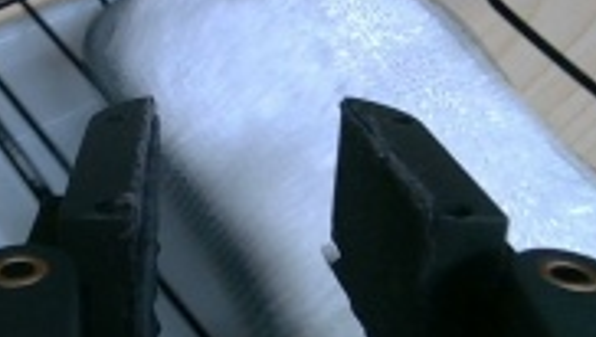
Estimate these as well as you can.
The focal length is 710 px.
Of the point at (257, 269) and the point at (394, 181), the more distant from the viewpoint is the point at (257, 269).
Of the pair the point at (234, 233) and the point at (40, 106), the one farther out is the point at (40, 106).
A string stretched from the point at (234, 233) to the point at (260, 109) would measure 1.0 inches.
The point at (260, 109) is at a depth of 5.6 inches.
Measured point to point, the point at (394, 181) and the point at (257, 269) are 2.1 inches apart.
Going straight from the point at (243, 11) to the point at (40, 106) covers 2.1 inches.
